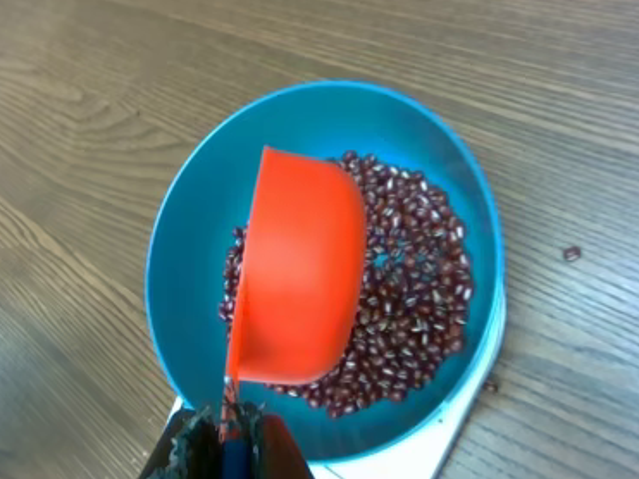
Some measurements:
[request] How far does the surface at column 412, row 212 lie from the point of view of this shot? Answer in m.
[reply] 0.283 m
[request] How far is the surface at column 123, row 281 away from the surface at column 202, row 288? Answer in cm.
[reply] 13.2 cm
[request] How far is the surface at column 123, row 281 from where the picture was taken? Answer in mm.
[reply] 409 mm
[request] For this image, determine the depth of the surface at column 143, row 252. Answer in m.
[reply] 0.408 m
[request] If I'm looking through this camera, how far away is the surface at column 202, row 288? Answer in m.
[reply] 0.307 m
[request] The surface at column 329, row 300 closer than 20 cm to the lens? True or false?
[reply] True
